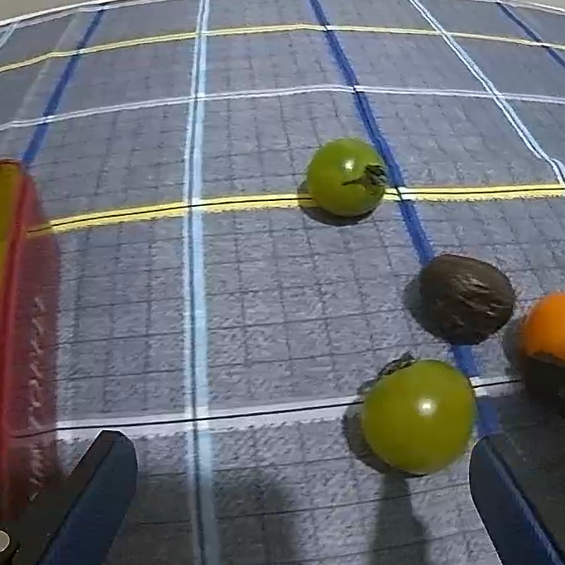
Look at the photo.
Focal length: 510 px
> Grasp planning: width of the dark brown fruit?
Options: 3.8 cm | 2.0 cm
3.8 cm
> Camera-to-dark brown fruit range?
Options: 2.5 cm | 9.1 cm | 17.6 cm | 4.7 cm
17.6 cm
